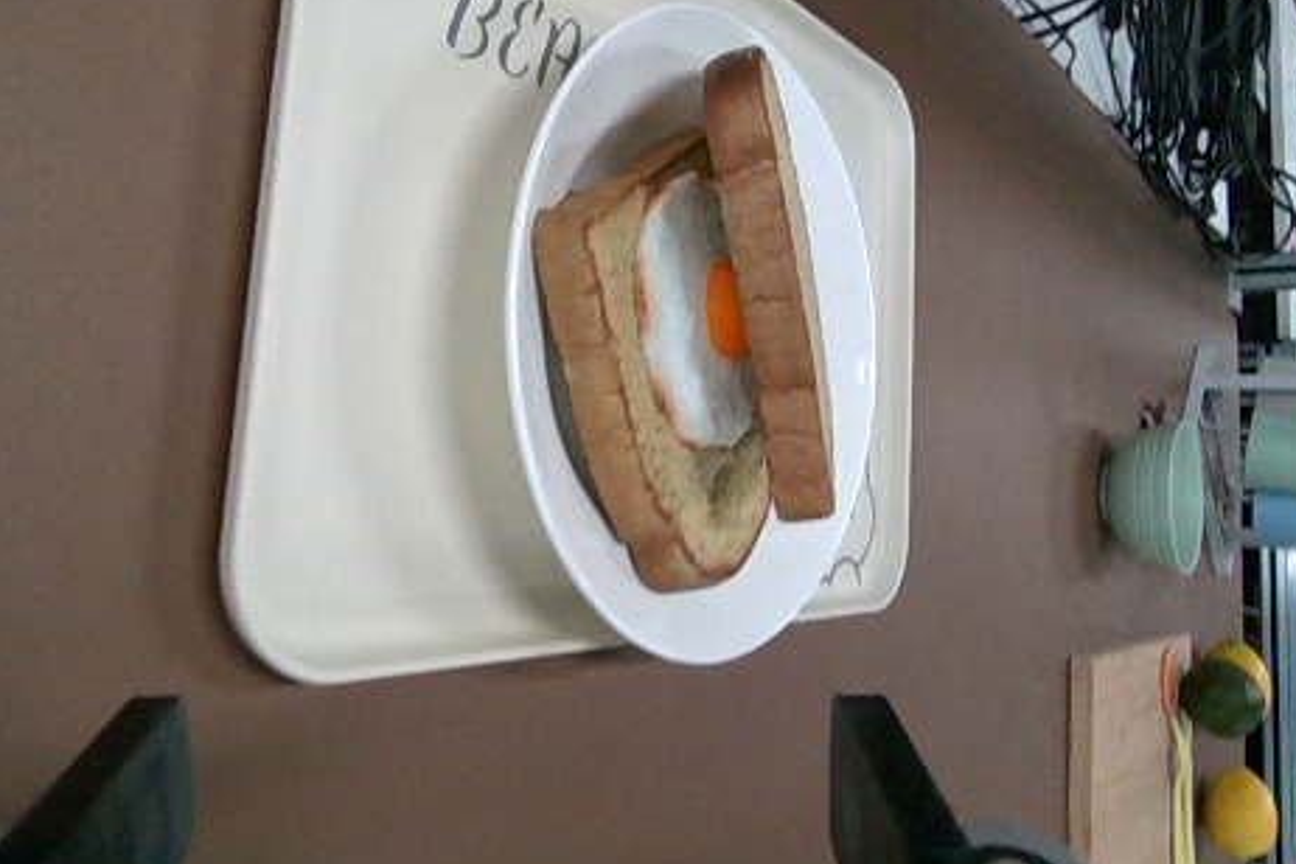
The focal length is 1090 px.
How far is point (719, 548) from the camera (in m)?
0.356
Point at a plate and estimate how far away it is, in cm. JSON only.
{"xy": [615, 590], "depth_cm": 33.1}
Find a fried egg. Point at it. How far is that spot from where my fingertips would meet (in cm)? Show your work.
Where the fingertips would meet: at (513, 718), depth ~ 16.4 cm
Fried egg: at (691, 312), depth ~ 34.8 cm
Ahead = object depth - fingertip depth = 34.8 - 16.4 = 18.4 cm
Right of the fingertips ~ 4.5 cm
Down from the fingertips ~ -6.0 cm
Straight-line distance = sqrt(ahead**2 + right**2 + down**2) = sqrt(18.4**2 + 4.5**2 + (-6.0)**2) = 19.9 cm
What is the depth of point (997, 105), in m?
0.706
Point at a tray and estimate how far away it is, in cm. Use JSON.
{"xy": [377, 324], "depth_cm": 29.8}
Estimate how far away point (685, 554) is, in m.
0.343
